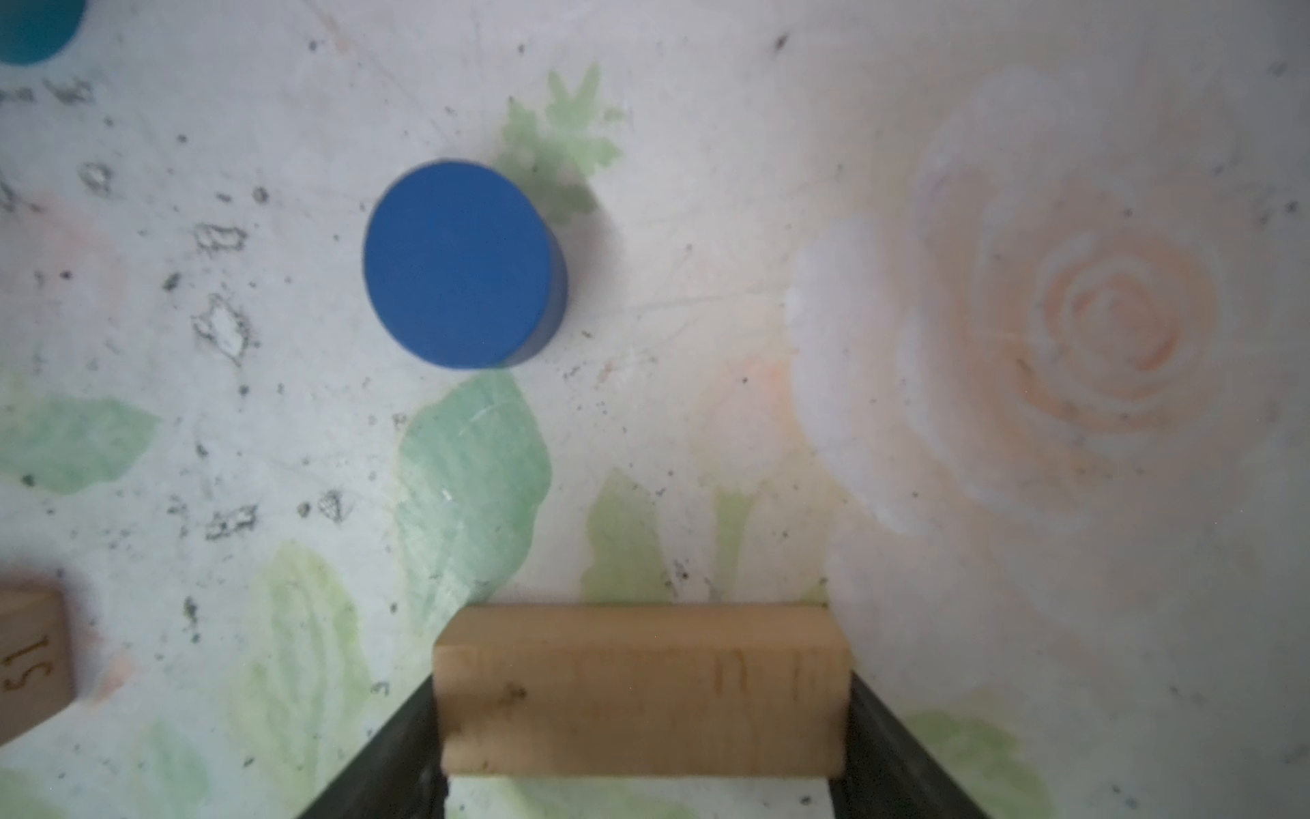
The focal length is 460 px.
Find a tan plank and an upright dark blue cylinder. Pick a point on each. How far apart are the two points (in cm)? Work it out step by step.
Tan plank: pixel (641, 681), depth ≈ 8.1 cm
Upright dark blue cylinder: pixel (460, 261), depth ≈ 7.2 cm
Gap across the image ≈ 7.2 cm
Depth gap = 8.1 − 7.2 = 0.9 cm
Distance = √(gap across the image² + depth gap²) = √(7.2² + 0.9²) = 7.3 cm
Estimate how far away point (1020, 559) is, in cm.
9.4
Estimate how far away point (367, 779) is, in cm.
6.6
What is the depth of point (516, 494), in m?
0.093
